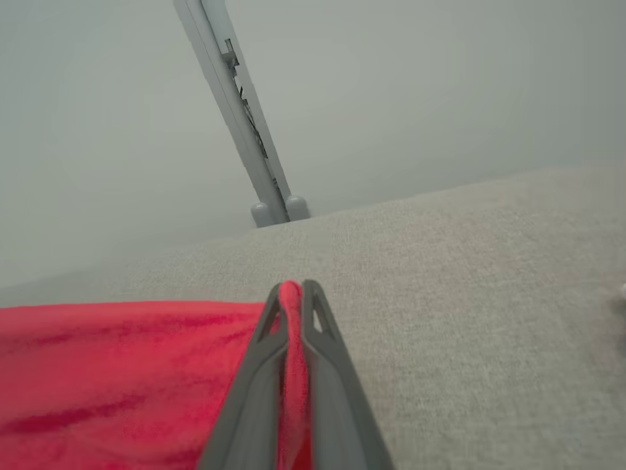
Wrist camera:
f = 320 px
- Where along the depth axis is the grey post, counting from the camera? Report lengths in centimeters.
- 55.0 cm
